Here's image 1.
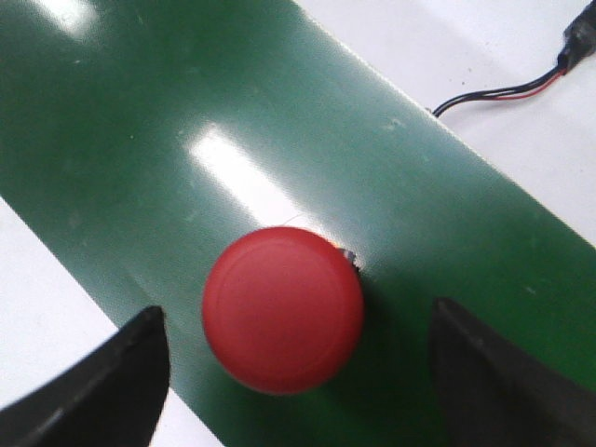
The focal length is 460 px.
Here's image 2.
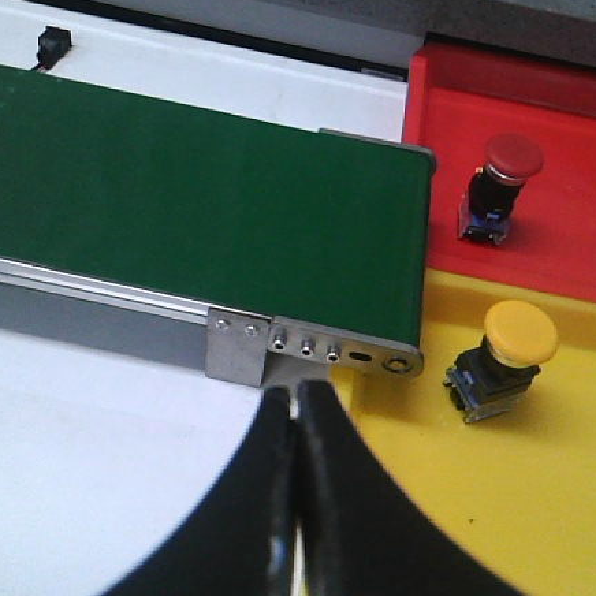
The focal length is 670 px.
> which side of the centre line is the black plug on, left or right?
Left.
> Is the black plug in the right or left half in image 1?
Right.
